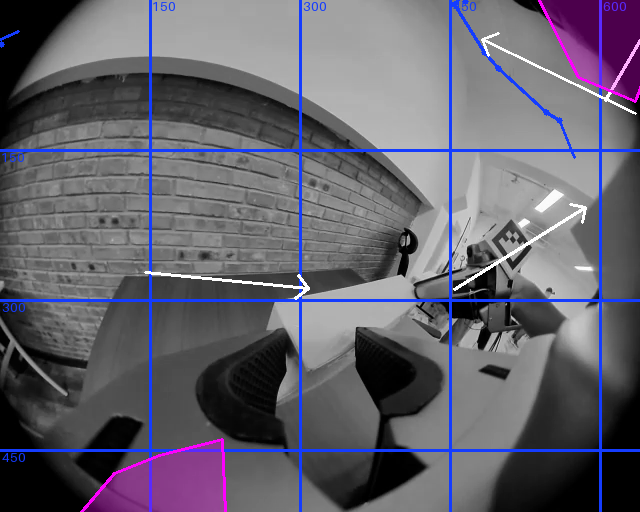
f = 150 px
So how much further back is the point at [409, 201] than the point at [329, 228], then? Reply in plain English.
32.3 cm, approximately.
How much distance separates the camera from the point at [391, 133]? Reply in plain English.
That's 52.1 cm.
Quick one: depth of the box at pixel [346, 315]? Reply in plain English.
Somewhere near 11.3 cm.
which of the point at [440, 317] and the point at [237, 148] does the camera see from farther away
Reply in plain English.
It's the point at [440, 317].
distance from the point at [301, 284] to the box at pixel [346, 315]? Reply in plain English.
Straight line: 61.0 cm.
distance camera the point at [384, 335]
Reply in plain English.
Maybe 7.8 cm.
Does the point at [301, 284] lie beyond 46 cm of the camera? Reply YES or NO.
YES.
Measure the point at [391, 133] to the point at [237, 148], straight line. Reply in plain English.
I get 62.2 cm.
